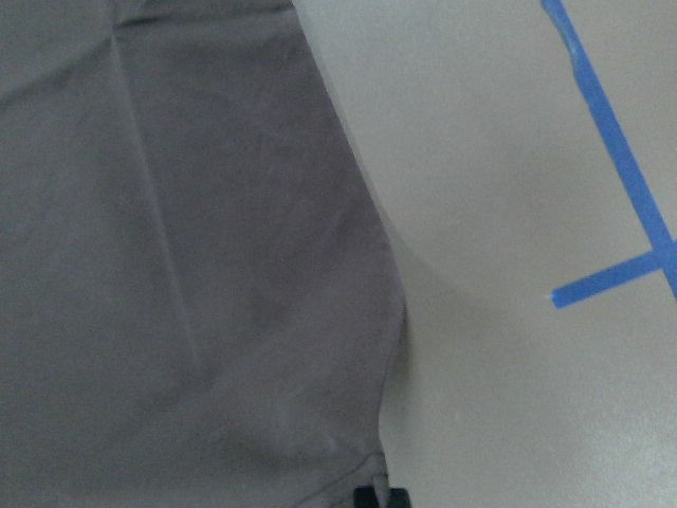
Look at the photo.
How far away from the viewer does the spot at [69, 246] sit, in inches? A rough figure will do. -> 12 in
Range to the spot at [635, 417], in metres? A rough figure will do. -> 0.24 m
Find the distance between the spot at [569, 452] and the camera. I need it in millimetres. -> 249 mm
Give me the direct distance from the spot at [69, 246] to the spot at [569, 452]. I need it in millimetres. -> 304 mm
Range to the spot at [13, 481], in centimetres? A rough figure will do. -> 28 cm
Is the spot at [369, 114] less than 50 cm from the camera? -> Yes
